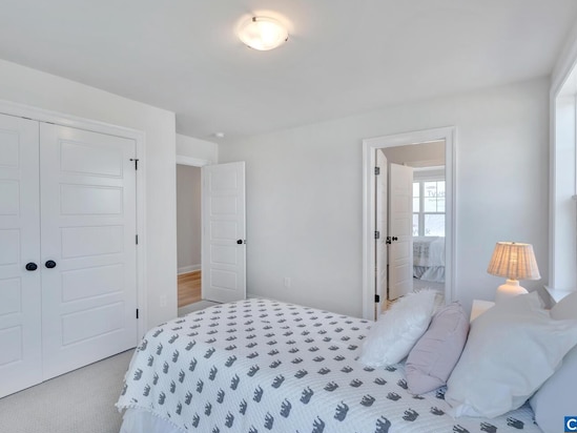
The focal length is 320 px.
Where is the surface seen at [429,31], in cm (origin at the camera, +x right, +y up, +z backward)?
(86, 113, -197)

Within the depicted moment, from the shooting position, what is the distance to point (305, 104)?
3254 millimetres

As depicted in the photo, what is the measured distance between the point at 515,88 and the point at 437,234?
14.6ft

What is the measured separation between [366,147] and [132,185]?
2473mm

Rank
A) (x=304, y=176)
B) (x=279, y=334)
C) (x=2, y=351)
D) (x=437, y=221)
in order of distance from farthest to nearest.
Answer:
(x=437, y=221) → (x=304, y=176) → (x=2, y=351) → (x=279, y=334)

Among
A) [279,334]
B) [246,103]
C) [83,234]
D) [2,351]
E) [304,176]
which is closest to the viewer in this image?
[279,334]

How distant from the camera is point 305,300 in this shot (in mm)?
4067

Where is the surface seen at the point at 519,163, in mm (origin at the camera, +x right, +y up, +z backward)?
(1972, 454, -2786)

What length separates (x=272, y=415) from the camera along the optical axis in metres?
1.32

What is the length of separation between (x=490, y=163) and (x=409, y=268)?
2.23 metres

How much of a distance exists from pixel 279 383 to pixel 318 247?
263 centimetres

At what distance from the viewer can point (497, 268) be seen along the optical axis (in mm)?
2303

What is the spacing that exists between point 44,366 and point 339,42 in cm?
326

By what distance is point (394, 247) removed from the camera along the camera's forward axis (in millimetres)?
4375

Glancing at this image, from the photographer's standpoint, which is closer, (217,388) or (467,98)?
(217,388)

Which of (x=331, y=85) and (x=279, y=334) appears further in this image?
(x=331, y=85)

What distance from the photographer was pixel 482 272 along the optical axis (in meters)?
2.94

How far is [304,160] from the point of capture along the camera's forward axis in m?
4.04

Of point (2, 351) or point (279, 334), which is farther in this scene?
point (2, 351)

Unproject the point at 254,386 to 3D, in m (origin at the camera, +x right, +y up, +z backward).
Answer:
(-0.15, -0.76, -1.41)

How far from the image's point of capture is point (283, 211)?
4.24 meters

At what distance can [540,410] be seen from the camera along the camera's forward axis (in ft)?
3.52

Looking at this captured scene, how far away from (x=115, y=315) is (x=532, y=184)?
12.7ft
